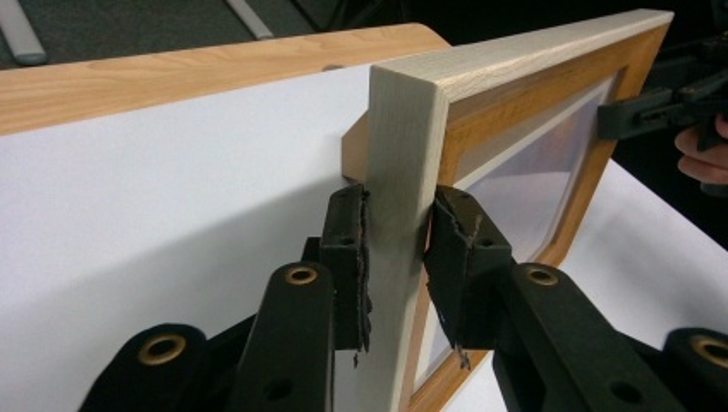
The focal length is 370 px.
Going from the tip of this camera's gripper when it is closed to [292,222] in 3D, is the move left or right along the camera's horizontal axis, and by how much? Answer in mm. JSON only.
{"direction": "left", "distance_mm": 61}

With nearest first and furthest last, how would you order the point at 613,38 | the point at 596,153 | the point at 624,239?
the point at 613,38
the point at 596,153
the point at 624,239

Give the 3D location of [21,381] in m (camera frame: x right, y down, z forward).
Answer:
(-0.157, 0.081, 0.171)

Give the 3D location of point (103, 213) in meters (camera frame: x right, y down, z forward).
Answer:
(-0.160, 0.005, 0.229)

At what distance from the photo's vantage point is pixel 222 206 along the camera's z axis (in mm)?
260

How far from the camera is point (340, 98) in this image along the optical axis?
37.8cm

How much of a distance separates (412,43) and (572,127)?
0.383 metres

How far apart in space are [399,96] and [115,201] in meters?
0.221

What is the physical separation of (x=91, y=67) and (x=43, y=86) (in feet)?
0.135

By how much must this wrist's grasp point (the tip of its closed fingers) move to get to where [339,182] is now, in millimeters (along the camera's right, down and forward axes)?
(-30, -25, 196)

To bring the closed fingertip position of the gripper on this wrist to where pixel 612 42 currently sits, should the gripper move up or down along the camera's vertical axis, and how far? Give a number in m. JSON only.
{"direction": "up", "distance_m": 0.087}

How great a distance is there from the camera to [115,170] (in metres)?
0.249

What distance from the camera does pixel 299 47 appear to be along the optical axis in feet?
1.452

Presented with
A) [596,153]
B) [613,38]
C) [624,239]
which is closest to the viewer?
[613,38]

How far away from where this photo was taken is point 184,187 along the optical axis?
0.259m

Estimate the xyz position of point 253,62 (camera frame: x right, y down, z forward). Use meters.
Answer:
(-0.116, -0.153, 0.396)

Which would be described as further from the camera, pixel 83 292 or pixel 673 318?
pixel 673 318

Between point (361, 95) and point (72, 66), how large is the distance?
0.258 m

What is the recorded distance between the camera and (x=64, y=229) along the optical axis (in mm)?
216

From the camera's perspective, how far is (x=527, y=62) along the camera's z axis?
118 millimetres

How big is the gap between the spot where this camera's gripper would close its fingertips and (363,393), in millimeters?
90

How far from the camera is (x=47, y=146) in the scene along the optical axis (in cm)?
24.2

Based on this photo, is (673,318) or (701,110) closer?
(701,110)

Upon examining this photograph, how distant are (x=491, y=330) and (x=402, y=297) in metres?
0.039

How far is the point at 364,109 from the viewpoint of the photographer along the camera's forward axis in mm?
382

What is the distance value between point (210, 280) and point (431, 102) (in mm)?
191
